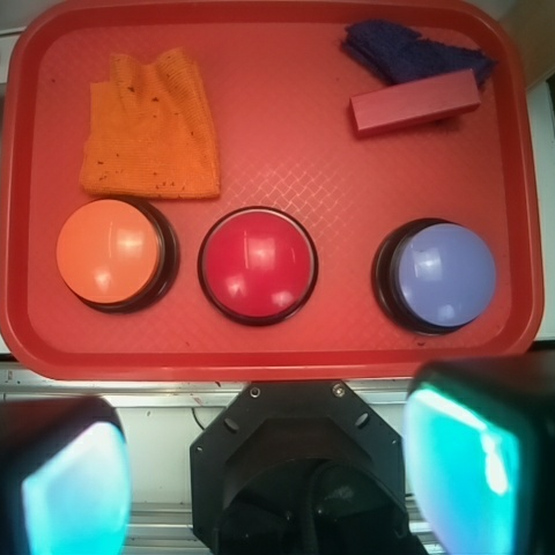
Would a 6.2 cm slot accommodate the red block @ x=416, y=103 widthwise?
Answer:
yep
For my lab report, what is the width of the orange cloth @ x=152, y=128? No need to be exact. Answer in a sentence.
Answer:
To fit around the orange cloth @ x=152, y=128, the fingers should spread 10 cm.
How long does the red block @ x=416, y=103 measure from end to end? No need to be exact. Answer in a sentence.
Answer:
Measured end to end, the red block @ x=416, y=103 is approximately 10 cm.
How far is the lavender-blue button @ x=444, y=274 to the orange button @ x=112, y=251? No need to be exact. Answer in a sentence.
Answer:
In the real scene, the lavender-blue button @ x=444, y=274 and the orange button @ x=112, y=251 are separated by 23 cm, point to point.
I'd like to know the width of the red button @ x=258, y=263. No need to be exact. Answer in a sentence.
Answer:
The red button @ x=258, y=263 measures 8 cm across.
